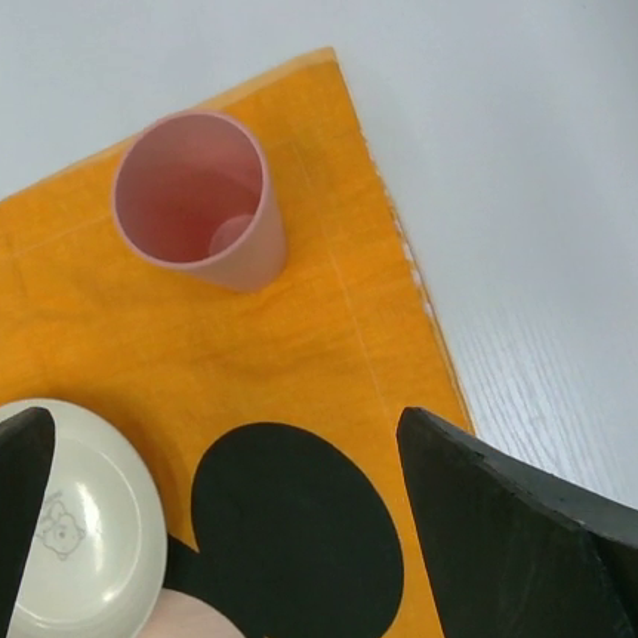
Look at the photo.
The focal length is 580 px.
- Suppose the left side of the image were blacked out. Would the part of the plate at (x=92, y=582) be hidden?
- Yes.
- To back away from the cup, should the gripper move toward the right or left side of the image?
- Right.
